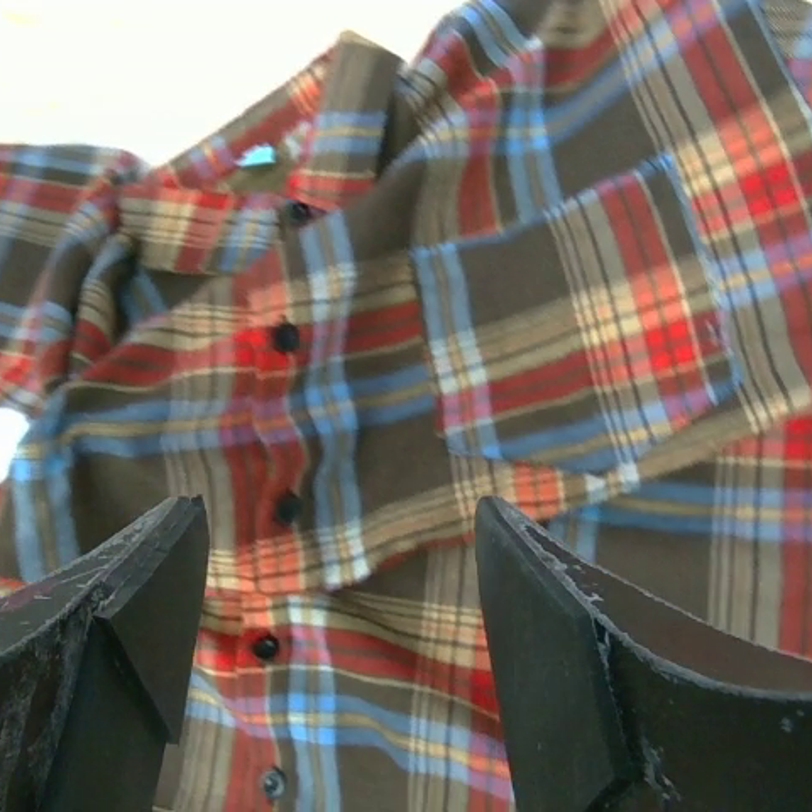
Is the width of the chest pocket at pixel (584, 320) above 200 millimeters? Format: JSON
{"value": false}

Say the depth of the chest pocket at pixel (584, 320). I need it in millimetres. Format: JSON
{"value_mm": 304}

